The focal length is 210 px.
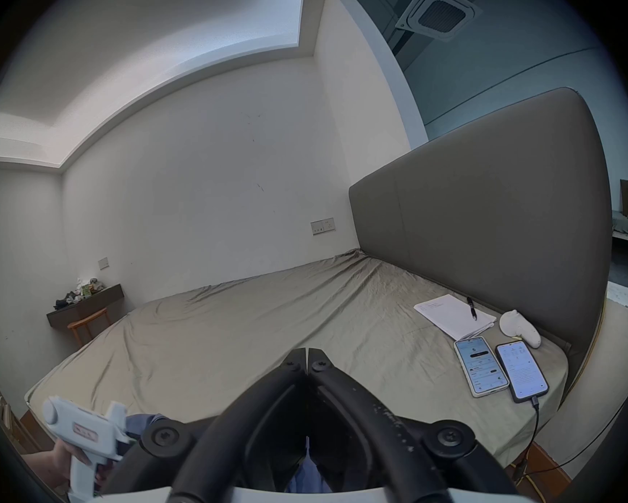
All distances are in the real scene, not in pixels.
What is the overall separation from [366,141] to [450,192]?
80.2 cm

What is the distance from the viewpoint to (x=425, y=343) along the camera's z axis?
419 mm

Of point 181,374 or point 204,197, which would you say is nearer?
point 181,374

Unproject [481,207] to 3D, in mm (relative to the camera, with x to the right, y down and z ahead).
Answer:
(464, -129, 438)

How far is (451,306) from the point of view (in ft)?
1.712

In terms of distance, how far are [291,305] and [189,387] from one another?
516 millimetres

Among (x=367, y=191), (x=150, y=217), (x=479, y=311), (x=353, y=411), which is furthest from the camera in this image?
(x=150, y=217)

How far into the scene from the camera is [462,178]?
480 mm

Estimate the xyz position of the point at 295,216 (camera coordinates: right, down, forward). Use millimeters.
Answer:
(-130, -249, 1461)

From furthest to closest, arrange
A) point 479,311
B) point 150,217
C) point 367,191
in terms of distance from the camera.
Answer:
point 150,217 > point 367,191 > point 479,311

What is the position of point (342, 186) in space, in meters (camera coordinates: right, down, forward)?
(0.215, -0.487, 1.473)

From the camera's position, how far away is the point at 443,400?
0.252m

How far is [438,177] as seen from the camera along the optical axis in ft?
1.904

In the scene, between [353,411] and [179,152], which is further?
[179,152]

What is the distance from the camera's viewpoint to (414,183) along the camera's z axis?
0.723 metres

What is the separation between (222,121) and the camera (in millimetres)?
1278

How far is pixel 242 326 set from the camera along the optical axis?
0.728m

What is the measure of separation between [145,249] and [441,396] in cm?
195.1

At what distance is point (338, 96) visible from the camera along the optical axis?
130.1cm

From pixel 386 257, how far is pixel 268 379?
1.149m

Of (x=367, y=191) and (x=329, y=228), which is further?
(x=329, y=228)

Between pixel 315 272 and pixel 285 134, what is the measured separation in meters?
1.027

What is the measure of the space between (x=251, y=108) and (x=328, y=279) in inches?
54.86
